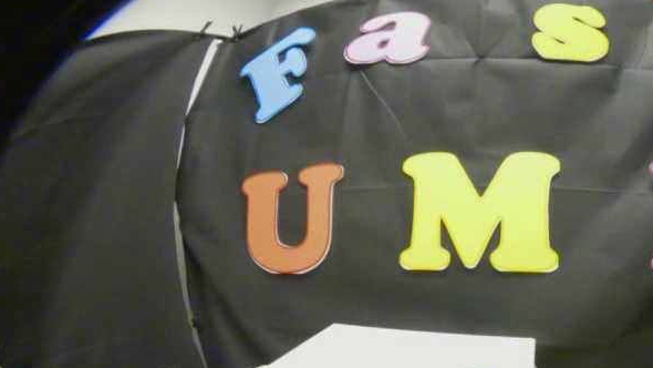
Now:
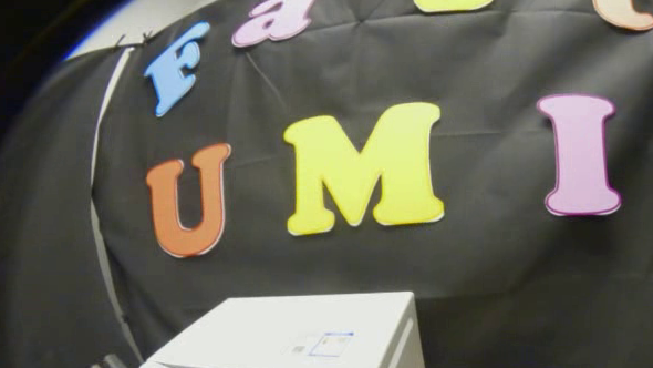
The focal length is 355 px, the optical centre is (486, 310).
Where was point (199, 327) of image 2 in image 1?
[308, 350]
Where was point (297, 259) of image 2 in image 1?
[401, 291]
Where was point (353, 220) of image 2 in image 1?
[469, 262]
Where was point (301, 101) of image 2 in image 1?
[421, 133]
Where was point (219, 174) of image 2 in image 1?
[329, 195]
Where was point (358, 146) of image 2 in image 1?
[479, 189]
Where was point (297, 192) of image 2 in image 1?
[413, 226]
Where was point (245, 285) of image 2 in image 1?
[343, 310]
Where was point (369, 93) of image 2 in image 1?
[490, 135]
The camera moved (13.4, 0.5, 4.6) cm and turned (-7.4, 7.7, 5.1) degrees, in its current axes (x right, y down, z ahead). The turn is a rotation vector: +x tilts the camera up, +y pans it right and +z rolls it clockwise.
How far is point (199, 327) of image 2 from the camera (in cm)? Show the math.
In image 1: (308, 350)
Lens distortion: too large to triangulate
Depth ≈ 49.0 cm
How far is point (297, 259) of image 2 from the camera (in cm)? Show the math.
In image 1: (401, 291)
Lens distortion: too large to triangulate
Depth ≈ 73.5 cm
